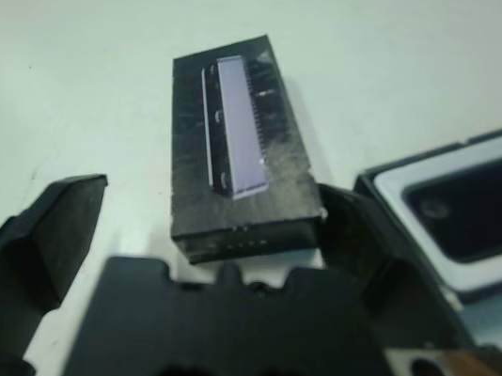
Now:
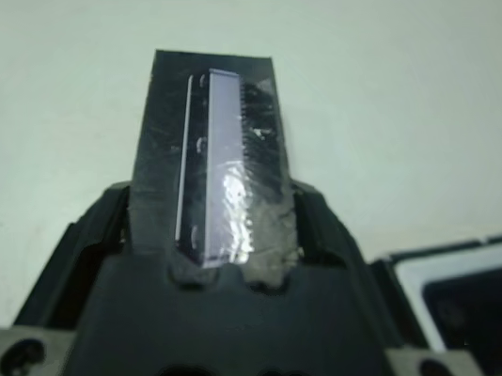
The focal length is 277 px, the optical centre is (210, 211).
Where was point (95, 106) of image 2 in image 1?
[105, 132]
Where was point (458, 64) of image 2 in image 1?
[423, 2]
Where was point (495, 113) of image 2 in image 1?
[468, 36]
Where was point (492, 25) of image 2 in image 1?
out of view
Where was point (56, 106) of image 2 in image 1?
[78, 139]
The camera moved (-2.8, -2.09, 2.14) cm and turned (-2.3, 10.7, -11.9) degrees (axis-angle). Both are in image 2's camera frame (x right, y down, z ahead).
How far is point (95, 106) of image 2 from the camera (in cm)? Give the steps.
Match in image 1: (105, 132)
Lens distortion: small
Corrected for the turn = (105, 132) rotated by (2.3, -10.7, 11.9) degrees = (61, 84)
Parallax in x = 61 − 95 = -34 px
Pixels from centre = 61 − 210 = -149 px
Depth = (focal length × move right − pixels from centre × move ahead) ÷ parallax = (277 × (-2.8) − (-149) × 2.14) ÷ (-34) = (-775.6 − (-318.86)) ÷ (-34) = -456.74 ÷ (-34) = 13.4 cm
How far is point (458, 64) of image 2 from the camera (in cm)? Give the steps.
Match in image 1: (423, 2)
Lens distortion: too large to triangulate
Estimated depth ≈ 16.9 cm
